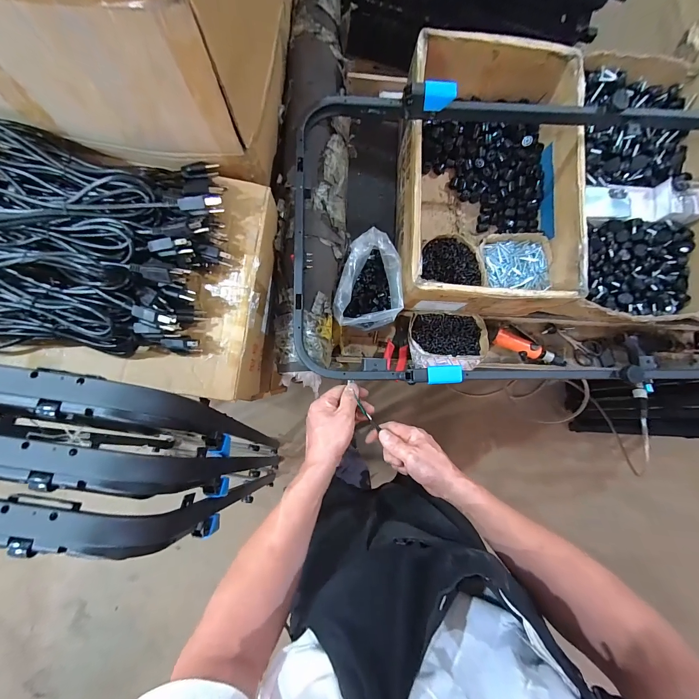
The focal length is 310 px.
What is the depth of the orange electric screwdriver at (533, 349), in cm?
79.2
